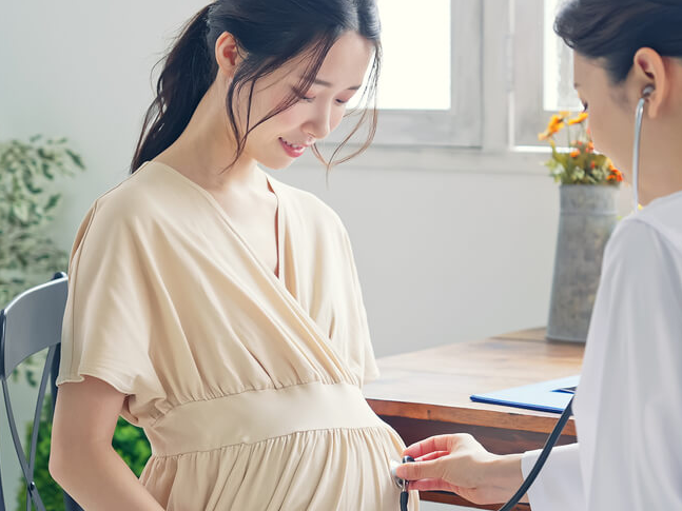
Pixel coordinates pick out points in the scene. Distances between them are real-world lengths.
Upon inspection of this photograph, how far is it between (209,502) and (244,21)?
554 millimetres

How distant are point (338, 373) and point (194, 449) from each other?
0.66 ft

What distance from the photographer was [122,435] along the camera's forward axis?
2.56 metres

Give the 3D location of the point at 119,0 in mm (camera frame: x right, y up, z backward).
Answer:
(-602, 695, -2920)

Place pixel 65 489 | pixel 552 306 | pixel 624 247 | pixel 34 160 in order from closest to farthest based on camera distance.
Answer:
pixel 624 247
pixel 65 489
pixel 552 306
pixel 34 160

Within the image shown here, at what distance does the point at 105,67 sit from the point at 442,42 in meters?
0.97

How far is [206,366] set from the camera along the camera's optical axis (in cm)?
120

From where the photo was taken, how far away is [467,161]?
2.51 metres

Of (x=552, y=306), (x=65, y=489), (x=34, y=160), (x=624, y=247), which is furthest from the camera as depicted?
(x=34, y=160)

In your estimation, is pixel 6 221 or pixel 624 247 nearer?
pixel 624 247

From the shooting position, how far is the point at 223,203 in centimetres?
133

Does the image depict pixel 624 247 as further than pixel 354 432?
No

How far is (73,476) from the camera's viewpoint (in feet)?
3.73

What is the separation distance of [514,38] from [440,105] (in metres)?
0.25

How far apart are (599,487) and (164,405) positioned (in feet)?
1.81

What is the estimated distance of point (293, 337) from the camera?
1.25 m

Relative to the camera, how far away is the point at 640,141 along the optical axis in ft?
3.12

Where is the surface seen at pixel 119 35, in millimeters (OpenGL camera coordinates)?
(-604, 601, -2928)

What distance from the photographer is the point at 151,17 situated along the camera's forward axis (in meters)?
2.87

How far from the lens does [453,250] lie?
2558 mm

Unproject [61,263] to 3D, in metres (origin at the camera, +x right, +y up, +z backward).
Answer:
(-0.80, -0.02, -3.08)

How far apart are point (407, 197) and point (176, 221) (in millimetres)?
1436

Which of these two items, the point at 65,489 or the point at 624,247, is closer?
the point at 624,247
